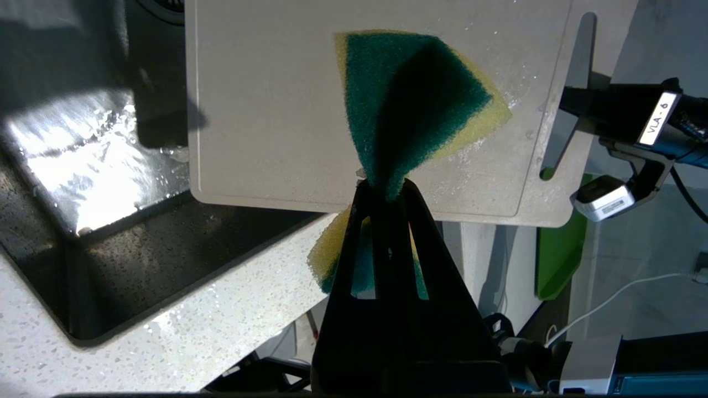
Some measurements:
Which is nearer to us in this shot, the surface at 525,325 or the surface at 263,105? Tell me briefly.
It looks like the surface at 263,105 is nearer.

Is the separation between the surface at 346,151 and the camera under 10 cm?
No.

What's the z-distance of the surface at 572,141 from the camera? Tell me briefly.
It's about 32.8 cm away.

